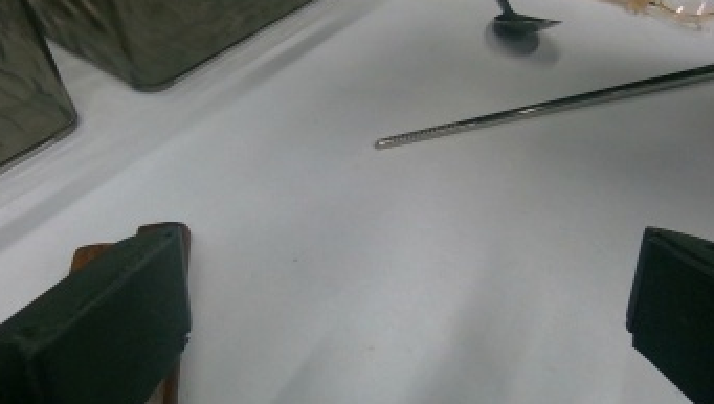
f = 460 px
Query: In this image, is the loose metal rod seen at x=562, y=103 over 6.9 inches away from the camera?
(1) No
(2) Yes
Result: 2
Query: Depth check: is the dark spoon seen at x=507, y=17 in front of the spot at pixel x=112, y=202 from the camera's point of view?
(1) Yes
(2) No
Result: 2
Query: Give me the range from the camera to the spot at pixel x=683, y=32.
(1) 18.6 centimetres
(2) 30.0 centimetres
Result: 2
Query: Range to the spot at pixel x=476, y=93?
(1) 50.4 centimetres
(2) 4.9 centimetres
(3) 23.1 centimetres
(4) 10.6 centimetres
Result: 3
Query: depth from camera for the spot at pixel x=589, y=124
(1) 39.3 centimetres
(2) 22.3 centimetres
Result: 2
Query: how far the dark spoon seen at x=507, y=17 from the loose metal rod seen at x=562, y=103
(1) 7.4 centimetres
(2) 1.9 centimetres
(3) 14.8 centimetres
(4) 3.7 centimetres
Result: 1
